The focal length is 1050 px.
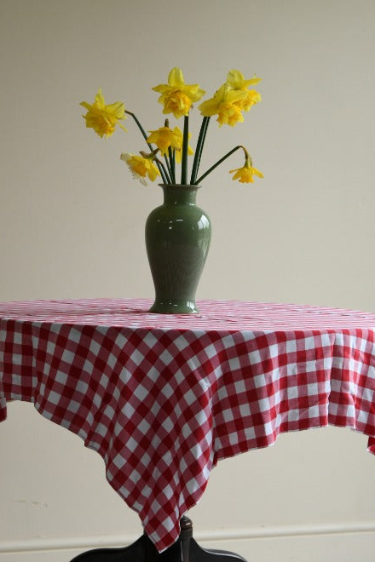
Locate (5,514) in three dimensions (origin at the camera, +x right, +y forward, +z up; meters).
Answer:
(-0.55, 3.13, -0.70)

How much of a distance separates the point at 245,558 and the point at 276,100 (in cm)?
147

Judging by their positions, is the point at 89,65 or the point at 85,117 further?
the point at 89,65

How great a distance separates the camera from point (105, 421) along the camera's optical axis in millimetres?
1998

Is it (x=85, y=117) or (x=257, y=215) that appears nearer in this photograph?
(x=85, y=117)

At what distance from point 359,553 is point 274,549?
30 centimetres

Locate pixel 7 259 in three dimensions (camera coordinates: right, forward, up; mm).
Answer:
(-540, 3130, 65)

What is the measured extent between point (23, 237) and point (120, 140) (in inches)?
16.8

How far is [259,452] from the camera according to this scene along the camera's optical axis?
337 cm

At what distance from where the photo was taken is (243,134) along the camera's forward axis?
3336mm

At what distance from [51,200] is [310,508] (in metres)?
1.30

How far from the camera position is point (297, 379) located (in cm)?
201

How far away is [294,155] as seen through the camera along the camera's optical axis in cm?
338

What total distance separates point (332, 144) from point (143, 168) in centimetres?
128

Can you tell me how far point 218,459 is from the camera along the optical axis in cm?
199

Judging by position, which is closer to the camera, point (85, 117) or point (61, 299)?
point (85, 117)

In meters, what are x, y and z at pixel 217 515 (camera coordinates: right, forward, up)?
(0.10, 3.32, -0.75)

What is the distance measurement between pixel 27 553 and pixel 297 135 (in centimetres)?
156

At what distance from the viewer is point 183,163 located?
2377mm

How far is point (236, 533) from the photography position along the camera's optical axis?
10.9ft

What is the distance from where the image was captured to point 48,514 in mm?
3165
